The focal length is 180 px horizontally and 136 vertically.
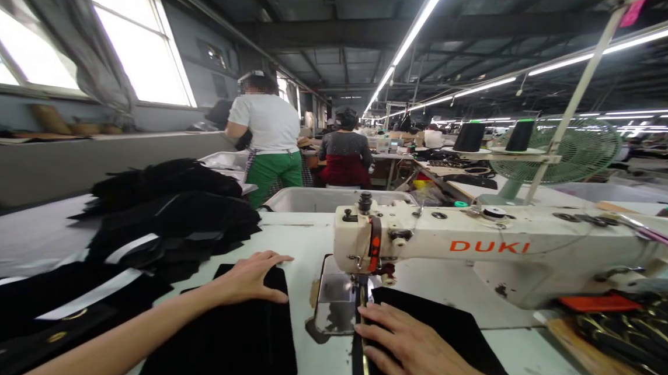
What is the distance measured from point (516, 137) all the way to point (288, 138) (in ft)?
3.616

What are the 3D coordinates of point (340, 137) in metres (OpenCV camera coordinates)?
(0.059, -0.529, 1.450)

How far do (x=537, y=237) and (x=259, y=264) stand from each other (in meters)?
0.428

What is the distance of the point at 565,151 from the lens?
51.3cm

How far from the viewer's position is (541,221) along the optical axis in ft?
0.755

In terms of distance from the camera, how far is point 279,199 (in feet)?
3.406

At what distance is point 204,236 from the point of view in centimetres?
43.0

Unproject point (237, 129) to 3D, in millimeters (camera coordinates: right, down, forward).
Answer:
(-518, -423, 1069)

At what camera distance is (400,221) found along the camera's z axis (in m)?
0.234

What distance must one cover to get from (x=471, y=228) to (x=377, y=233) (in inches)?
5.40

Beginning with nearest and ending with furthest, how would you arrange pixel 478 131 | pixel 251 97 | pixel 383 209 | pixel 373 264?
pixel 373 264 < pixel 383 209 < pixel 478 131 < pixel 251 97

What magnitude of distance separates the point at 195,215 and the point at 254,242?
16.8 centimetres

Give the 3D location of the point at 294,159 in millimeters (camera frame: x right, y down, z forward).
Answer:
(-265, -255, 1294)

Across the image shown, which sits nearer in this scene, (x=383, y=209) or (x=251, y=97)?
(x=383, y=209)

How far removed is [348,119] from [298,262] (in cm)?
137.1

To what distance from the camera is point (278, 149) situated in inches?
47.08

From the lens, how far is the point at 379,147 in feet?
6.239

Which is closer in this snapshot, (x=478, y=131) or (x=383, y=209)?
(x=383, y=209)

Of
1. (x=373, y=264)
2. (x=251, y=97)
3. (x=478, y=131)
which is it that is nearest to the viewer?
(x=373, y=264)

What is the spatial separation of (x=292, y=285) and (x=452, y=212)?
335 mm

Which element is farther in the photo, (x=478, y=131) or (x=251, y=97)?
(x=251, y=97)

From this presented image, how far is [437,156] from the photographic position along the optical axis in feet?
5.776

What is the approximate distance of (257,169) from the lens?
48.54 inches
